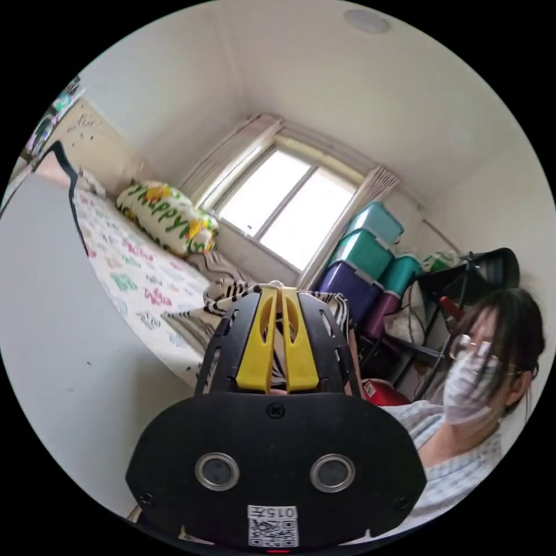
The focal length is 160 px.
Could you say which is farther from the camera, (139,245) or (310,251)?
(310,251)

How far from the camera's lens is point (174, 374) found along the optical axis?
0.907ft

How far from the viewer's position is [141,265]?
1.920 ft

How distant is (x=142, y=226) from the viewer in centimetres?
106.1

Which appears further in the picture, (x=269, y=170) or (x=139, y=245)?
(x=269, y=170)

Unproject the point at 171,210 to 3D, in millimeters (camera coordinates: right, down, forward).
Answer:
(-934, -614, 1109)

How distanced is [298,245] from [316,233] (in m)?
0.268

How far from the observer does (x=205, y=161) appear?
1.681 meters

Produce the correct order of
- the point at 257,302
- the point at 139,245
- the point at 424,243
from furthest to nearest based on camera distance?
the point at 424,243, the point at 139,245, the point at 257,302

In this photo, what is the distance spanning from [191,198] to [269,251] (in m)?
1.166

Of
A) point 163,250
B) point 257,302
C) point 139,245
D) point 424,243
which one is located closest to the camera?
point 257,302

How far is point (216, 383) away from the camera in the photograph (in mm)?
58

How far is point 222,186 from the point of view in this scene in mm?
1847

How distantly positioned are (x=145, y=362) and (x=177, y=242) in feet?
3.841

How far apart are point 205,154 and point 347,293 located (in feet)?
8.319

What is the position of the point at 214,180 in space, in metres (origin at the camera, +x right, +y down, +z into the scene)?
(-0.829, -1.244, 1.652)

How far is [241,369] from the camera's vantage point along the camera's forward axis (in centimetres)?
6.5

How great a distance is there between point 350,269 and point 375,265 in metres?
0.239

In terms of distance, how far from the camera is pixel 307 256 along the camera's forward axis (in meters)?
1.853

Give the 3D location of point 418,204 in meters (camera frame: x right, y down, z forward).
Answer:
(1.935, -1.110, 1.650)

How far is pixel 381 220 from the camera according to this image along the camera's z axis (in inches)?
44.89

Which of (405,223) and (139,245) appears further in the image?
(405,223)

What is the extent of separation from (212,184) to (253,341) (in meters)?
2.170
